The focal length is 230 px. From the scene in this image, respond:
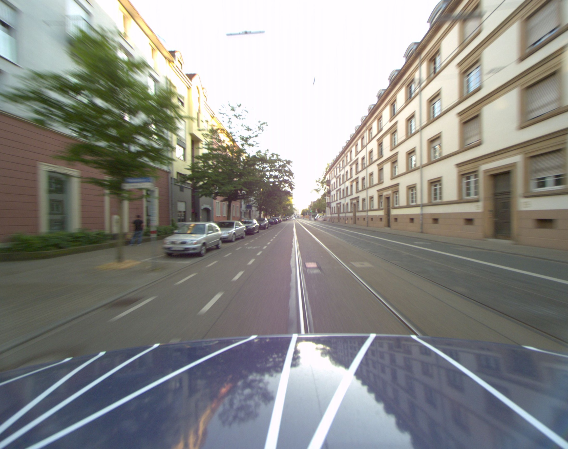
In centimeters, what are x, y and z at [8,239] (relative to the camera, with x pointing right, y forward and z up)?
(-1011, 905, -54)

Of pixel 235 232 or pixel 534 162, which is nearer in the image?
pixel 534 162

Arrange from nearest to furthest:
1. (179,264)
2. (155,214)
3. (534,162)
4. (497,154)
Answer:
(179,264) < (534,162) < (497,154) < (155,214)

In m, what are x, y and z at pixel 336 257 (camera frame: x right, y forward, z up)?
(2.14, 9.27, -1.31)

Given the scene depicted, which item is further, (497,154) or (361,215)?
(361,215)

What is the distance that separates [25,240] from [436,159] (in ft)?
76.1

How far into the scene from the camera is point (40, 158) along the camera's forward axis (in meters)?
10.1

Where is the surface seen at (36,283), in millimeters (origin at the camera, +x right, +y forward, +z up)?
(-6626, 6579, -1574)

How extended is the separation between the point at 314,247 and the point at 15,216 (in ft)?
39.9

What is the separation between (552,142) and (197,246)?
595 inches

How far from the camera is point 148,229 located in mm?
16530

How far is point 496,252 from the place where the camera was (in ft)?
31.2

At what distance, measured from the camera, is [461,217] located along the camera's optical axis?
1405 cm

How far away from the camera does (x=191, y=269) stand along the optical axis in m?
8.24

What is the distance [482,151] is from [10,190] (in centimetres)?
2171

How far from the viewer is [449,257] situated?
28.8 feet

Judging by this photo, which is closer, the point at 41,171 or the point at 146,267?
the point at 146,267

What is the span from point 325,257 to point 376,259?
1.97 m

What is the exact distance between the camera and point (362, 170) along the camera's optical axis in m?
34.8

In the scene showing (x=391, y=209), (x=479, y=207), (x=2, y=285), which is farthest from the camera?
(x=391, y=209)

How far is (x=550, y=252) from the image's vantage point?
29.1ft

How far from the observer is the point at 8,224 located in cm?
903

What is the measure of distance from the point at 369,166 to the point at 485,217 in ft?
69.1
